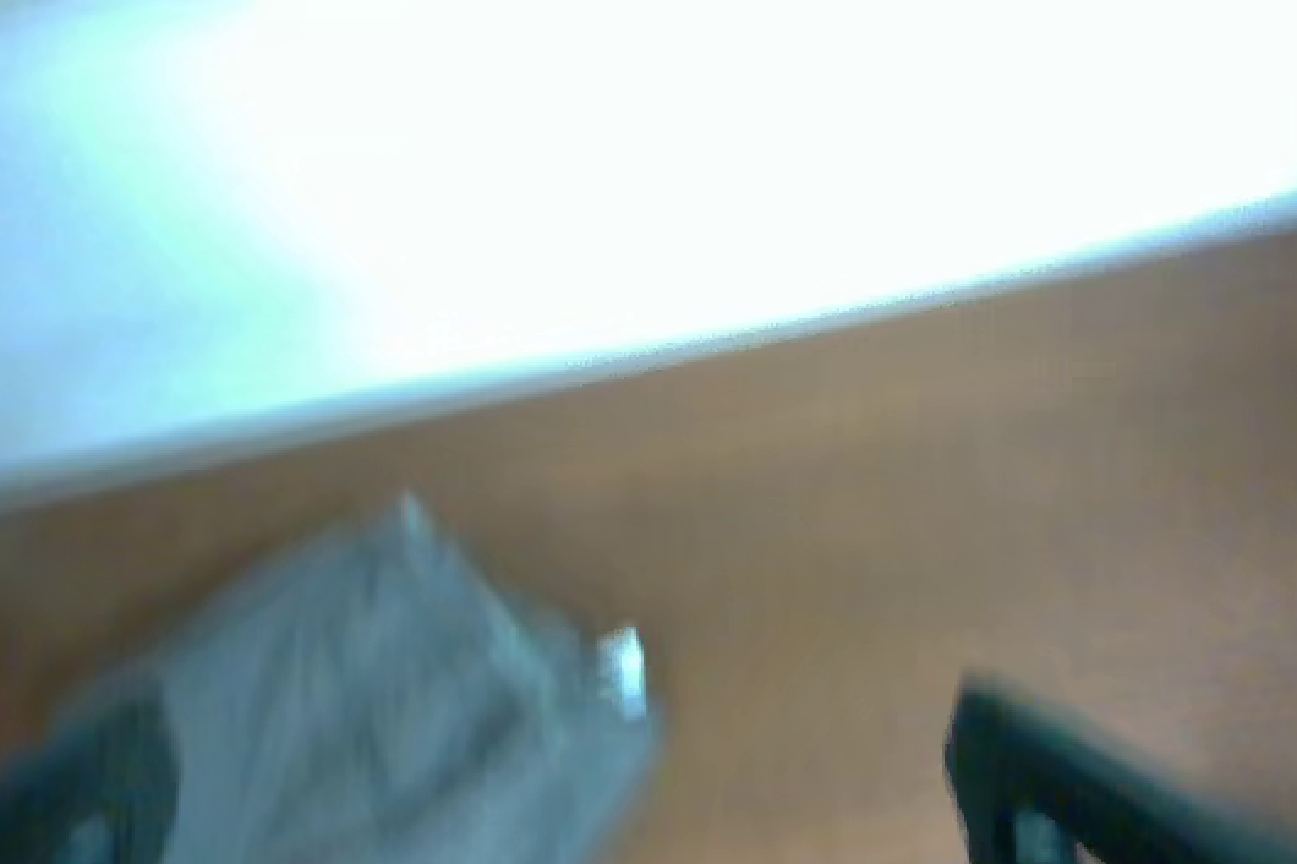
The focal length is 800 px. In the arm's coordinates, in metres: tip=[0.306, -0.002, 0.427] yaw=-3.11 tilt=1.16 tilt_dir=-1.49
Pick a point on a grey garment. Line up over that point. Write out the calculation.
Grey garment: pixel (370, 711)
Where the gripper would land: below the picture
Error right in the picture: about -0.152 m
Error up in the picture: about 0.137 m
Picture right, in the arm's axes = (cos(yaw), sin(yaw)) = (cos(-3.11), sin(-3.11)) = (-1.000, -0.032)
Picture up, in the arm's axes = (-sin(yaw), cos(yaw)) = (0.032, -1.000)
Move = error right * picture right + error up * picture up = -0.152 * (-1.000, -0.032) + 0.137 * (0.032, -1.000) = (0.156, -0.132) m
New position = tip + move = (0.306, -0.002) + (0.156, -0.132) = (0.462, -0.134) m
Length of the move = sqrt(0.156^2 + (-0.132)^2) = 0.204 m
Lined up already (within 0.02 m)? 0.204 >= 0.02, so no
